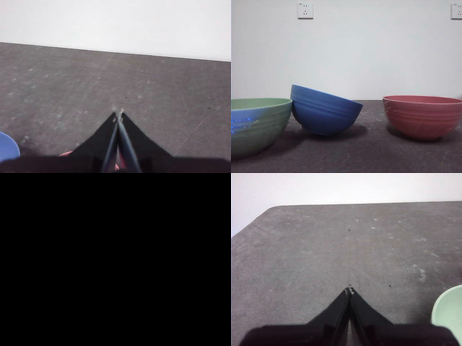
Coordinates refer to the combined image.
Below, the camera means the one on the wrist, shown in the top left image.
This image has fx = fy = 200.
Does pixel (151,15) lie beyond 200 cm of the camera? no
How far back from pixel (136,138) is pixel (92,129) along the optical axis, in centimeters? roughly 39.6 cm
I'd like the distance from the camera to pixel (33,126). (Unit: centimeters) roughly 50.1 cm
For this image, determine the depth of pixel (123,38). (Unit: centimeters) roughly 79.4 cm
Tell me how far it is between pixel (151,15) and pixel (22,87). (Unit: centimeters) roughly 50.2 cm
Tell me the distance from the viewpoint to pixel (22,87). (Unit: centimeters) roughly 63.3 cm
